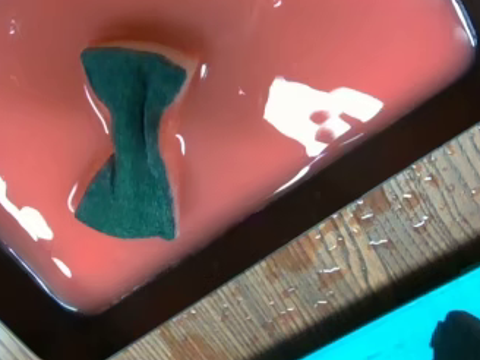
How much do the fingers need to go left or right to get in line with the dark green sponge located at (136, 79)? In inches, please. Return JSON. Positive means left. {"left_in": 1.1}
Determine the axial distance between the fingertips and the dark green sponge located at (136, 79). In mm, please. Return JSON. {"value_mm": 127}
